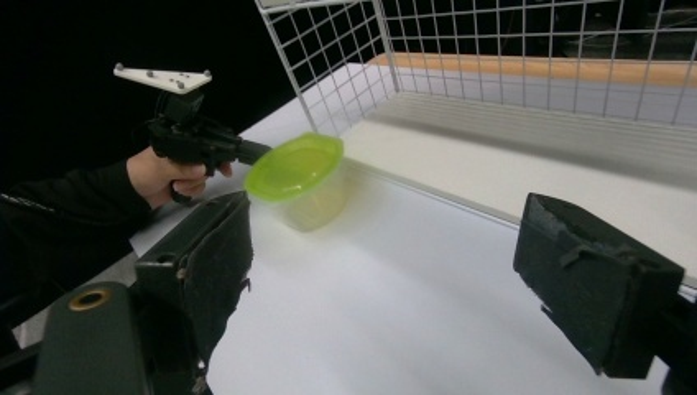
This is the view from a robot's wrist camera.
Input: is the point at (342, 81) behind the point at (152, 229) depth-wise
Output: yes
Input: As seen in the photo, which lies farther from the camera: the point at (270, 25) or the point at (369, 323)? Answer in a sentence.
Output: I'd go with the point at (270, 25).
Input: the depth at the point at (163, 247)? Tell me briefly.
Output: Looks like 6.7 centimetres.
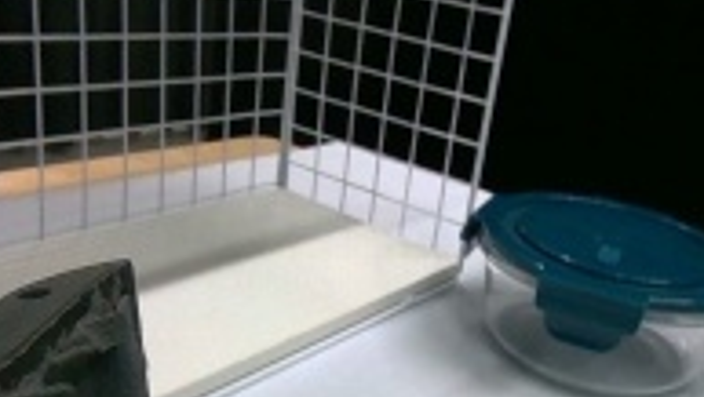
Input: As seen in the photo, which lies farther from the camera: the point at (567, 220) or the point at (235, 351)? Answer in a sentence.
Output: I'd go with the point at (567, 220).
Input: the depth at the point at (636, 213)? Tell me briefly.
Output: Looks like 44.8 centimetres.
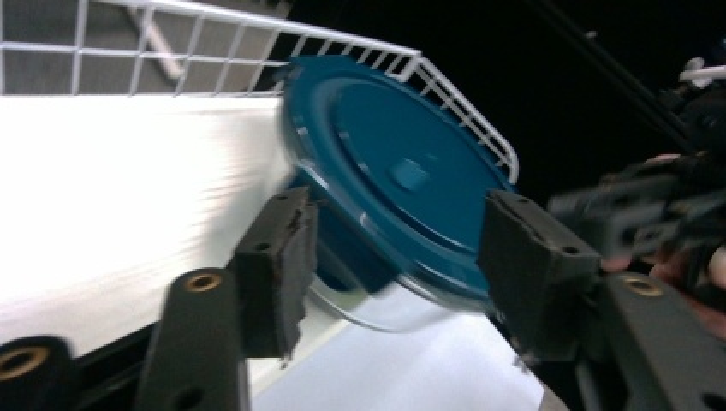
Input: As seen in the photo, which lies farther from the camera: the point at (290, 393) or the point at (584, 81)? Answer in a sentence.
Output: I'd go with the point at (584, 81).
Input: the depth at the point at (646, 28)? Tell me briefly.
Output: Looks like 90.9 centimetres.
